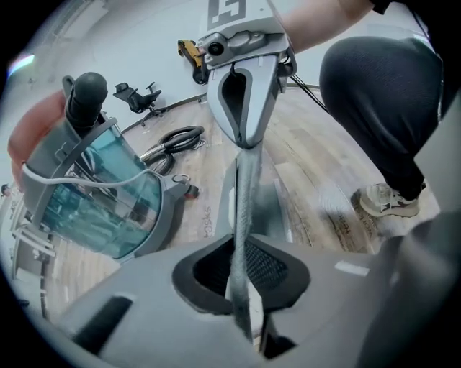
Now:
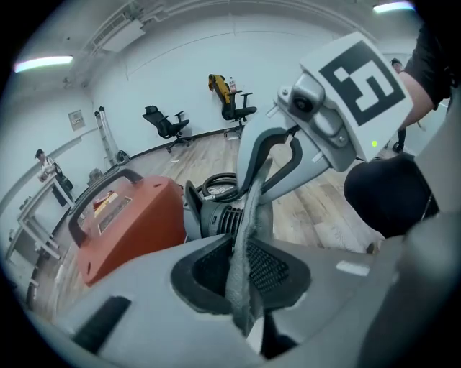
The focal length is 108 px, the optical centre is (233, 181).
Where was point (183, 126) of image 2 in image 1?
[155, 97]
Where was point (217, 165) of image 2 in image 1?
[184, 125]
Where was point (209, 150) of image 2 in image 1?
[180, 115]
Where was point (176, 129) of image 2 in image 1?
[147, 100]
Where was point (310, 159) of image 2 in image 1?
moved
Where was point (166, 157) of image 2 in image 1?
[140, 131]
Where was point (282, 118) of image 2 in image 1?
moved
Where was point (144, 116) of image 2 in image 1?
[115, 94]
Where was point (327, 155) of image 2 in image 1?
moved
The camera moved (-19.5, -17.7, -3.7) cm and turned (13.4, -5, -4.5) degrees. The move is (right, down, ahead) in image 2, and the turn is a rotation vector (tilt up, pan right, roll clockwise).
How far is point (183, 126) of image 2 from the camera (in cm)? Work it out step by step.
Same point in image 1: (155, 97)
Lens distortion: too large to triangulate
Depth: about 200.6 cm
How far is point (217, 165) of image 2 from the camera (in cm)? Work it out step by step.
Same point in image 1: (184, 125)
Lens distortion: too large to triangulate
Depth: about 113.1 cm
